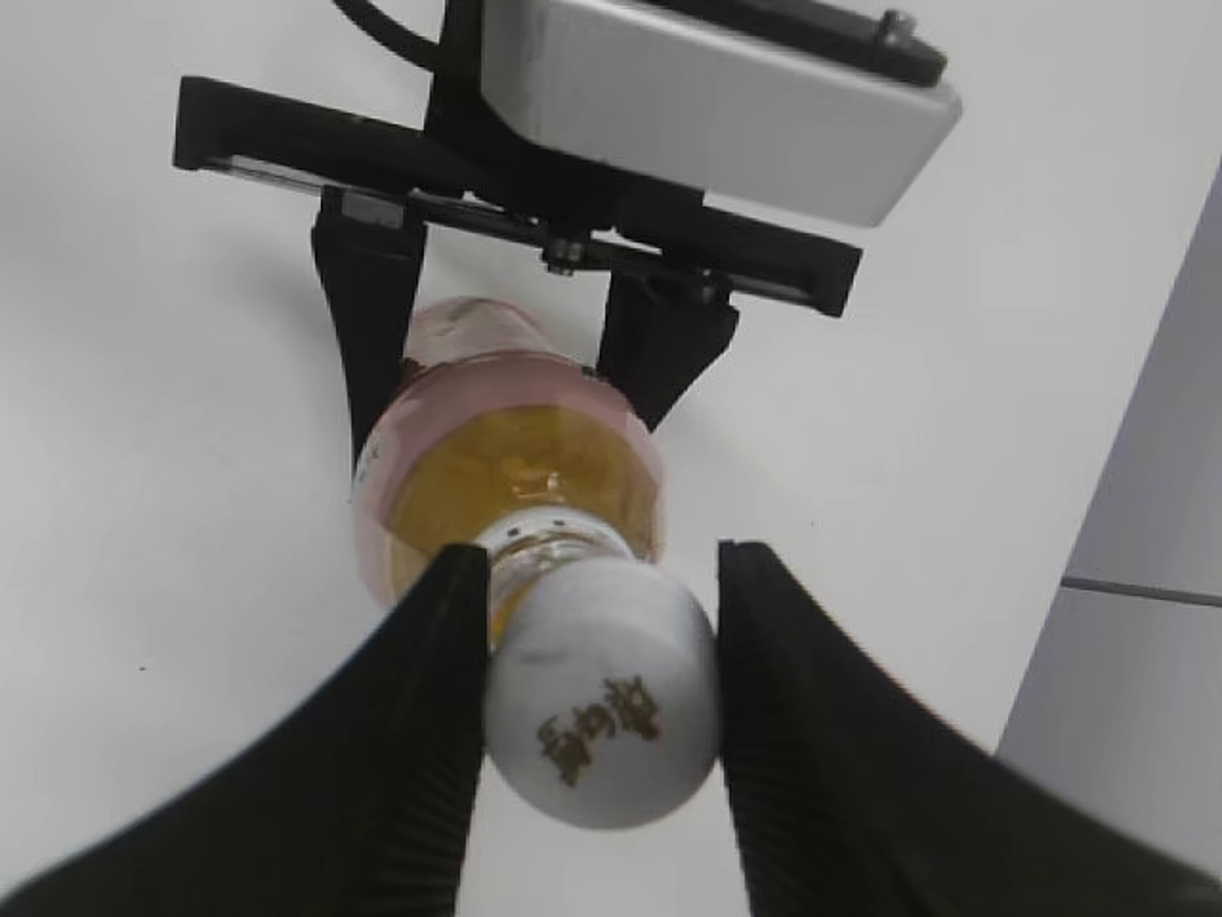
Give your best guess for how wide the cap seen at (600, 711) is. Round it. 3 cm
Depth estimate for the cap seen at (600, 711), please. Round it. 11 cm
